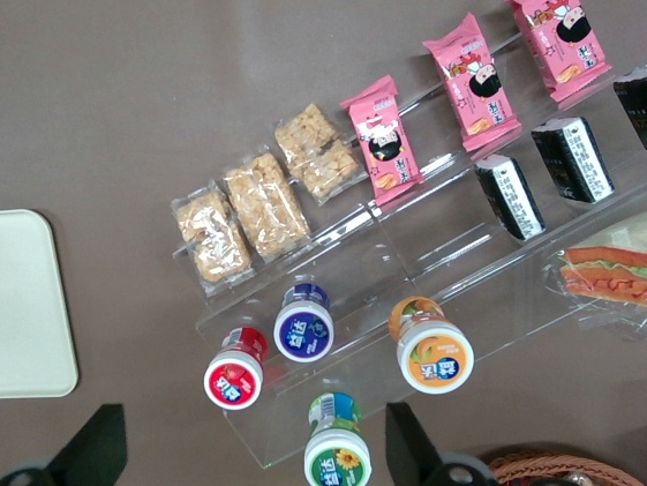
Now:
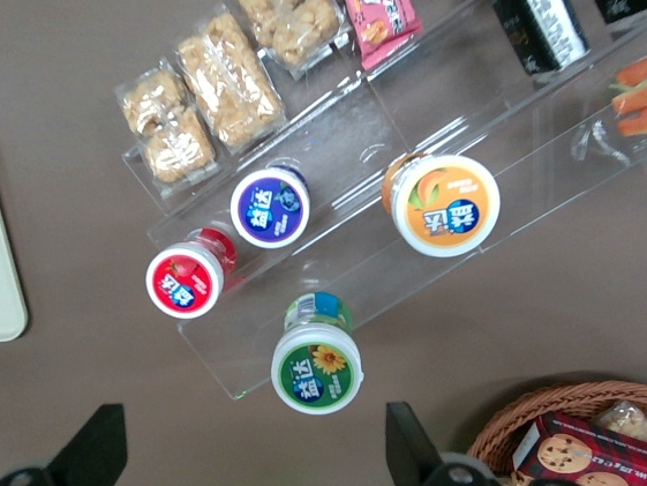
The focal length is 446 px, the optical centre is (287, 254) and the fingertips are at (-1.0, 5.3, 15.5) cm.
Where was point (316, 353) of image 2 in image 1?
[338, 454]
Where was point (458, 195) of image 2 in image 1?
[445, 354]
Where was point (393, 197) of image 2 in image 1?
[399, 351]
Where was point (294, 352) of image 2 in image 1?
[322, 453]
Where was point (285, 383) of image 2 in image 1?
[314, 474]
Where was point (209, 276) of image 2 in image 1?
[253, 379]
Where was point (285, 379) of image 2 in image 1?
[314, 471]
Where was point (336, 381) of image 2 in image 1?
[352, 474]
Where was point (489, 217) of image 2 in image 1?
[466, 369]
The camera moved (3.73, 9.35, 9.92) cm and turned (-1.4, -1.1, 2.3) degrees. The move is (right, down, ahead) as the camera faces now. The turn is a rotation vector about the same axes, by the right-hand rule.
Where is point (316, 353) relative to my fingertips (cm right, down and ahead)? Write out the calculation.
Match in image 1: (338, 454)
Lens distortion: small
Corrected for the turn = (338, 454) rotated by (1.4, 1.1, -2.3) degrees = (354, 439)
Shift in y = 439 - 353 = 86 px
Pixels from centre = 439 - 254 = 185 px
Depth = (focal length * move down - pixels from centre * move ahead) / shift = (446 * 9.35 - 185 * 9.92) / 86 = (4170.1 - 1835.2) / 86 = 2334.9 / 86 = 27.2 cm
Right of the camera = (x - centre x) * depth / focal length = (316 - 287) * 27.2 / 446 = 1.8 cm
Down from the camera = (y - centre y) * depth / focal length = (353 - 254) * 27.2 / 446 = 6.0 cm
From the fingertips = (right, down, depth) - fingertips = (1.8, 6.0, 27.2) - (-1.0, 5.3, 15.5) = (2.8, 0.7, 11.7) cm
Between the fingers? no
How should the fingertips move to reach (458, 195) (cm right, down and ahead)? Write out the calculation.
Match in image 1: (445, 354)
Lens distortion: small
Corrected for the turn = (445, 354) rotated by (1.4, 1.1, -2.3) degrees = (458, 337)
Shift in y = 337 - 195 = 142 px
Pixels from centre = 337 - 254 = 83 px
Depth = (focal length * move down - pixels from centre * move ahead) / shift = (446 * 9.35 - 83 * 9.92) / 142 = (4170.1 - 823.36) / 142 = 3346.74 / 142 = 23.6 cm
Right of the camera = (x - centre x) * depth / focal length = (458 - 287) * 23.6 / 446 = 9.0 cm
Down from the camera = (y - centre y) * depth / focal length = (195 - 254) * 23.6 / 446 = -3.1 cm
From the fingertips = (right, down, depth) - fingertips = (9.0, -3.1, 23.6) - (-1.0, 5.3, 15.5) = (10.0, -8.4, 8.1) cm
Between the fingers? no
